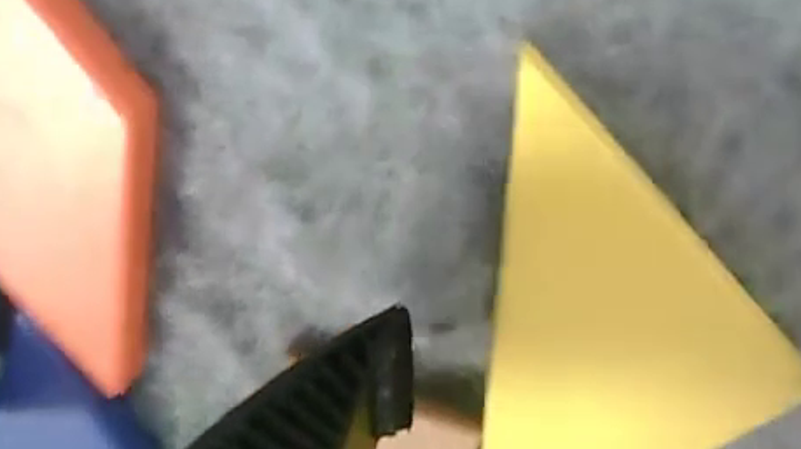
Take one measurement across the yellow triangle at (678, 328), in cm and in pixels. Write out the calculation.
True span ≈ 4.4 cm
Opposite edges: (494, 310), (788, 339)
Span in the image = sqrt((788 - 494)^2 + (339 - 310)^2) = 295 px
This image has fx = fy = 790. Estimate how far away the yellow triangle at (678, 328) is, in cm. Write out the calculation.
Depth = focal length * true span / span in the image = 790 * 4.4 / 295 = 11.8 cm
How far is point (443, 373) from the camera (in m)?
0.133
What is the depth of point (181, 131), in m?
0.116
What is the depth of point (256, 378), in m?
0.135
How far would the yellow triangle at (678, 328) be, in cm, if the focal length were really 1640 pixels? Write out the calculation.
Depth = focal length * true span / span in the image = 1640 * 4.4 / 295 = 24.5 cm
